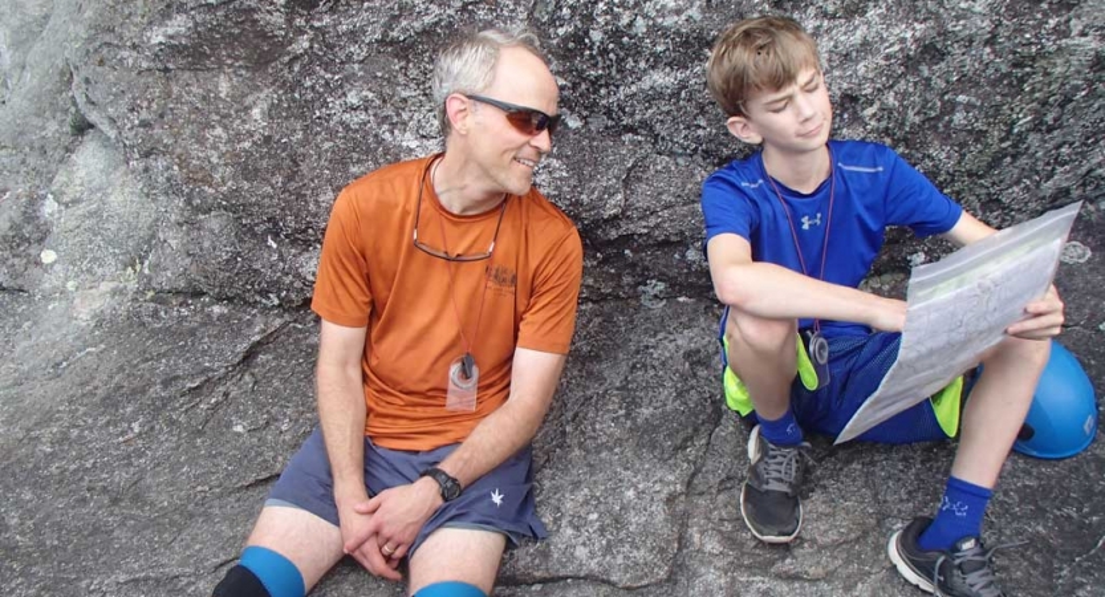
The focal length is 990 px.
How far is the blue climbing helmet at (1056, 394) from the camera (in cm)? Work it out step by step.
Opposite edges: (1064, 346), (1023, 455)
Real size ~ 31.0 cm
Size in pixels = sqrt((1064 - 1023)**2 + (455 - 346)**2) = 116 px
Depth = focal length * real size / size in pixels = 990 * 31.0 / 116 = 264.6 cm
